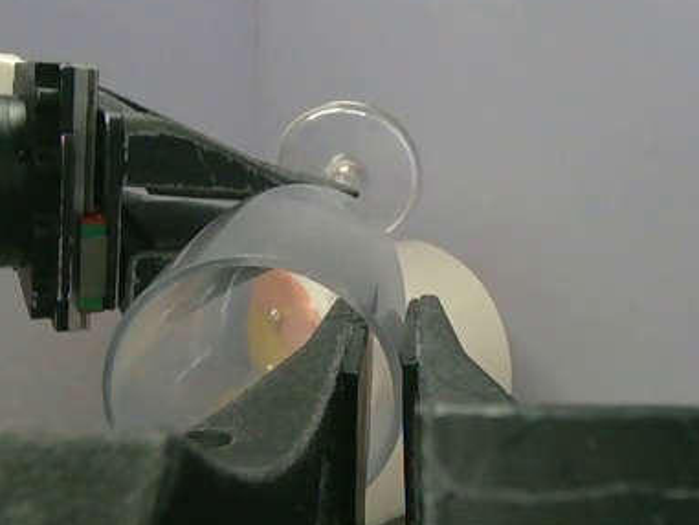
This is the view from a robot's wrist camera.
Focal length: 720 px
The camera sees the spot at pixel 30,424 at a depth of 64.8 cm.
Relative to the camera, the spot at pixel 529,70 sits at a depth of 62.7 cm.
The spot at pixel 419,90 lies at roughly 69.1 cm from the camera.
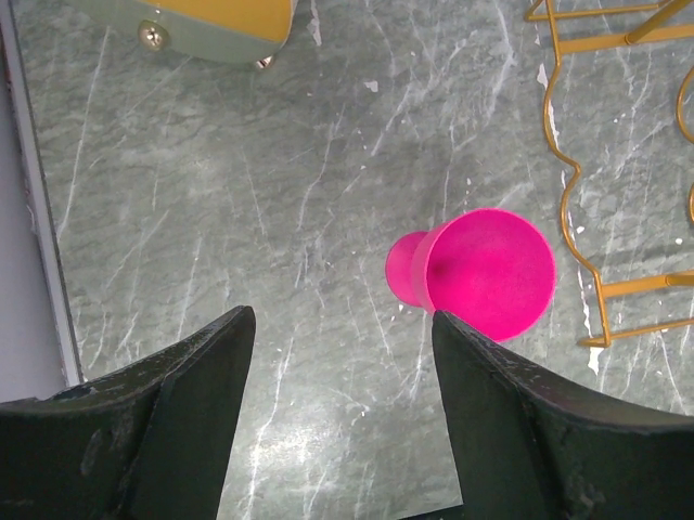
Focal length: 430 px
The camera sees the spot at pixel 323,158 at a depth of 41.6 cm.
Relative to the camera, the spot at pixel 108,439 sits at a depth of 6.5 cm.
The spot at pixel 112,419 lies at roughly 6.6 cm from the camera.
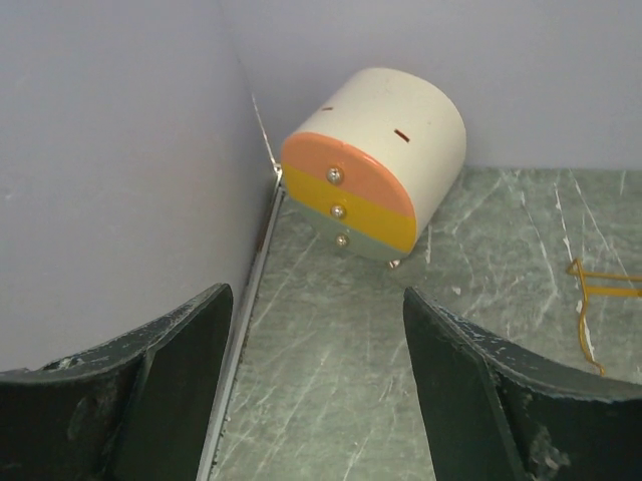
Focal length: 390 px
The camera sees the spot at pixel 578,378 at a depth of 6.9 cm.
Relative to the camera, the spot at pixel 274,404 sits at a depth of 56.4 cm.
The spot at pixel 565,343 lies at roughly 55.8 cm from the camera.
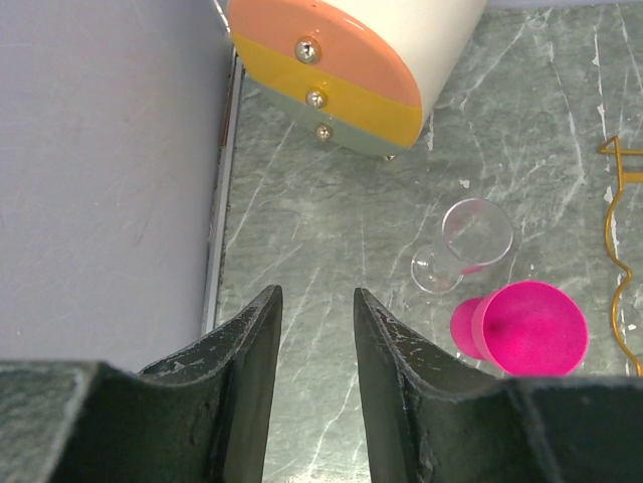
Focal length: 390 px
The camera sees the spot at pixel 275,421 at a depth of 49.4 cm.
Relative to the camera, the spot at pixel 625,243 sits at a depth of 48.2 cm.
The spot at pixel 411,37 lies at roughly 32.5 cm from the camera.
